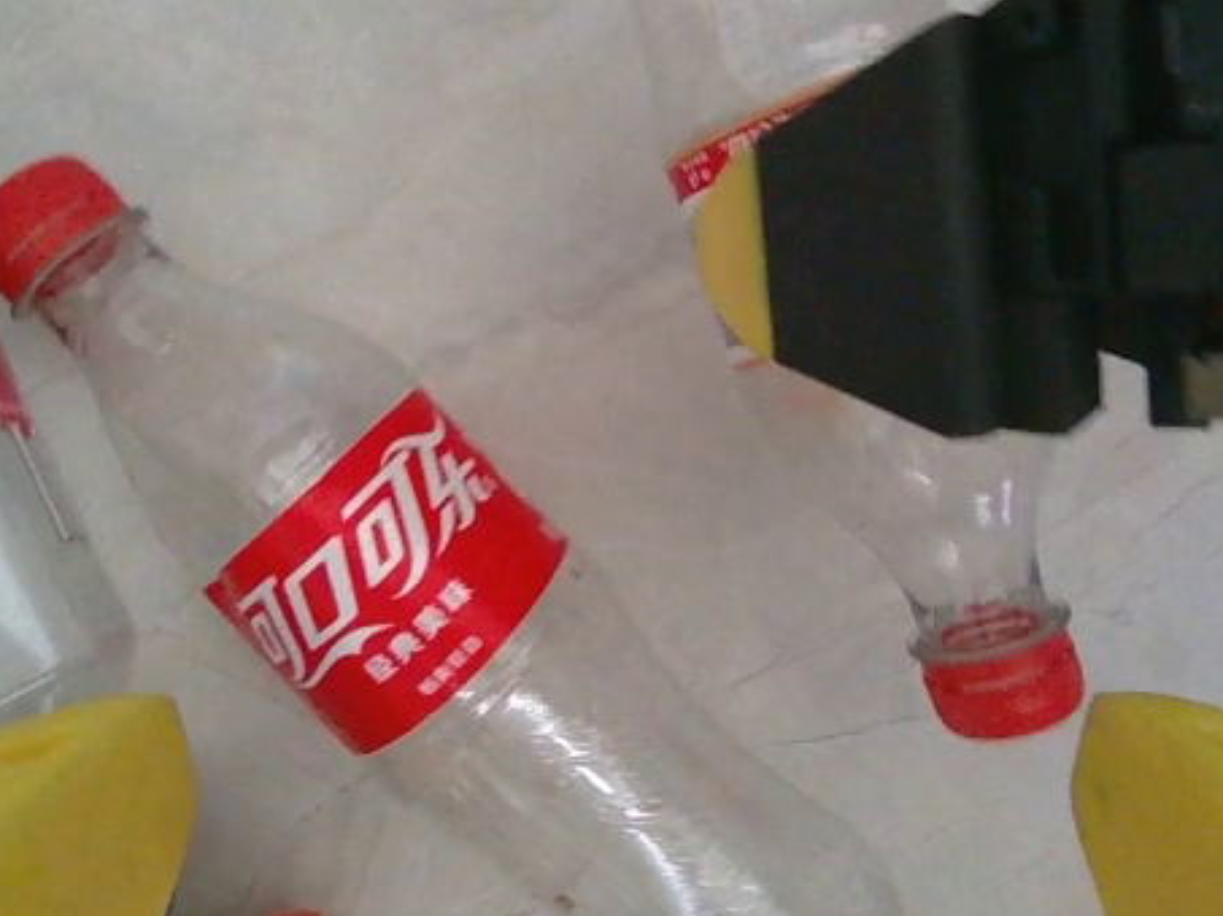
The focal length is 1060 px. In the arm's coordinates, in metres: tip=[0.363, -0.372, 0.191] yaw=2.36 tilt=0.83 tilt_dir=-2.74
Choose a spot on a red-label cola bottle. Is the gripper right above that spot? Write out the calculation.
Red-label cola bottle: pixel (452, 636)
Spot straight below the gripper: (396, 714)
Gap right in the image ≈ 0.008 m
Gap up in the image ≈ 0.013 m
Image right, in the arm's axes = (cos(yaw), sin(yaw)) = (cos(2.36), sin(2.36)) = (-0.710, 0.704)
Image up, in the arm's axes = (-sin(yaw), cos(yaw)) = (-0.704, -0.710)
Move = gap right · image right + gap up · image up = 0.008 · (-0.710, 0.704) + 0.013 · (-0.704, -0.710) = (-0.015, -0.004) m
Target = tip + move = (0.363, -0.372) + (-0.015, -0.004) = (0.348, -0.376) m
Length of the move = √((-0.015)² + (-0.004)²) = 0.016 m
Lined up (within 0.02 m)? 0.016 < 0.02, so yes
